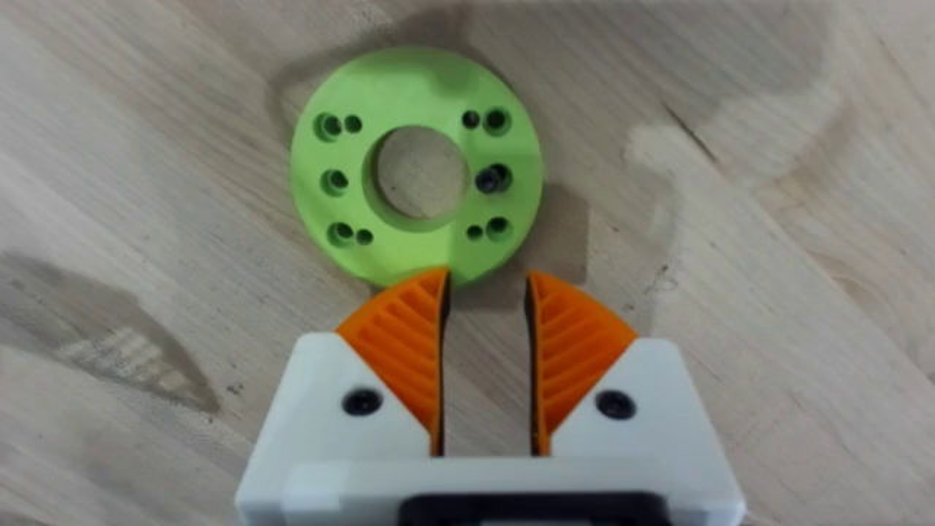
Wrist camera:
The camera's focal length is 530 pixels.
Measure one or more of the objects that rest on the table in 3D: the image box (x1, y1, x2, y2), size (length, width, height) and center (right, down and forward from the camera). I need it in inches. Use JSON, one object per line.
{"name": "green ring", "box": [291, 48, 543, 286], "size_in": [3.4, 3.2, 0.9], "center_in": [-0.7, -1.3, 7.6]}

